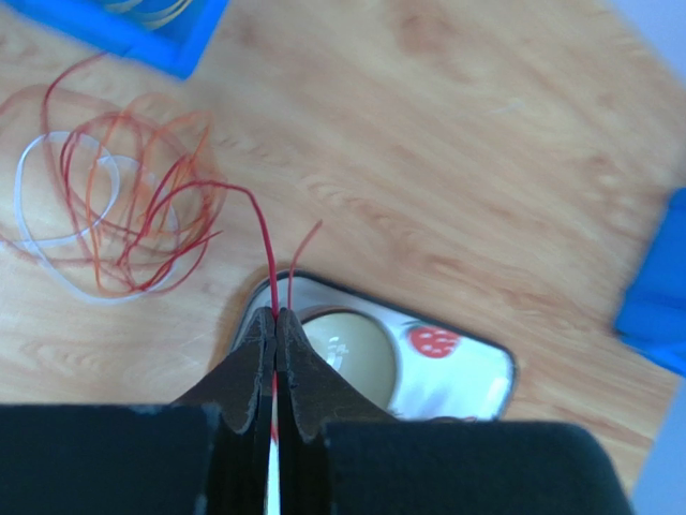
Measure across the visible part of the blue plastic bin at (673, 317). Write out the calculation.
Actual span ≈ 22.7 cm
Opposite edges: (672, 197), (672, 369)
Span in the image = 369 - 197 = 172 px
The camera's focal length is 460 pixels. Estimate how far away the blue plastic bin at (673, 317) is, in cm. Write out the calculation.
Distance from the camera = focal length · actual span / span in the image = 460 · 22.7 / 172 = 60.7 cm
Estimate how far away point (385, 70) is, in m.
0.423
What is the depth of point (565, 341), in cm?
58.8
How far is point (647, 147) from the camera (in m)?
0.581
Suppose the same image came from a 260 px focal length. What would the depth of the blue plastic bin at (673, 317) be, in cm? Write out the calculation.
Distance from the camera = focal length · actual span / span in the image = 260 · 22.7 / 172 = 34.3 cm
